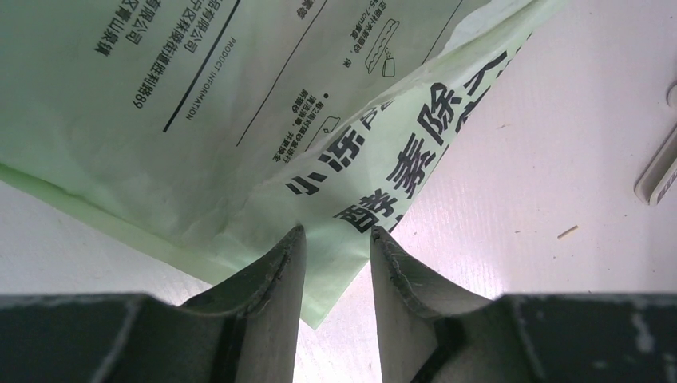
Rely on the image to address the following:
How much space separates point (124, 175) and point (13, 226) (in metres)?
0.050

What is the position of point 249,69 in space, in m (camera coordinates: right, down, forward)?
(-0.033, -0.045, 0.125)

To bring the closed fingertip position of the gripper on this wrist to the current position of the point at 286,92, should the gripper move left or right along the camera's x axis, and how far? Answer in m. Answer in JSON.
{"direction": "left", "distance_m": 0.020}

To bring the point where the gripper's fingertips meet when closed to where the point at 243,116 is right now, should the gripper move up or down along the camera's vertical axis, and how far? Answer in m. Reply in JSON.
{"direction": "up", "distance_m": 0.047}

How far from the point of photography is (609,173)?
206 millimetres

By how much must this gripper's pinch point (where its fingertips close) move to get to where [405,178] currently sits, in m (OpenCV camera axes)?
(0.031, -0.025, 0.009)

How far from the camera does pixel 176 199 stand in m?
0.126

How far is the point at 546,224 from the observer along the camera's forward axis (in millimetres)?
199

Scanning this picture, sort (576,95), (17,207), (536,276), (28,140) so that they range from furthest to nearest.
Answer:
(536,276)
(576,95)
(17,207)
(28,140)

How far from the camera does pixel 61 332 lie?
32 millimetres

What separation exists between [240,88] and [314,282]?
0.090 m

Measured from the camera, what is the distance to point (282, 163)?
0.140m

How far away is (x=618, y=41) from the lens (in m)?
0.184

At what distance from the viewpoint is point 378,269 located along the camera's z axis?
11.0cm

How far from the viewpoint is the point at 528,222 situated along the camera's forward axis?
0.194 meters

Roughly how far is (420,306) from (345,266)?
0.101 m

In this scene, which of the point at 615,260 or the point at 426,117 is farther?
the point at 615,260

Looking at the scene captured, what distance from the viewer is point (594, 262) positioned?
8.70 inches

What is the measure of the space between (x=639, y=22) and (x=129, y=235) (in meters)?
0.271

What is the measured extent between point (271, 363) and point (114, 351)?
0.050m

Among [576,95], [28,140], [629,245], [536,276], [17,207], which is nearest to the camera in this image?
[28,140]

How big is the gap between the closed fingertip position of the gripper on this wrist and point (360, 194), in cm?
2.0

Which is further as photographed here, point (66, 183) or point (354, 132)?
point (354, 132)

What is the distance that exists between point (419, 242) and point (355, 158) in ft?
0.197

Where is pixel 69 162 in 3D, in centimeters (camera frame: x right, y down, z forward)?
(-8.0, -0.9, 10.0)

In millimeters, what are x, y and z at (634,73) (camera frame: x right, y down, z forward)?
(167, -68, 193)
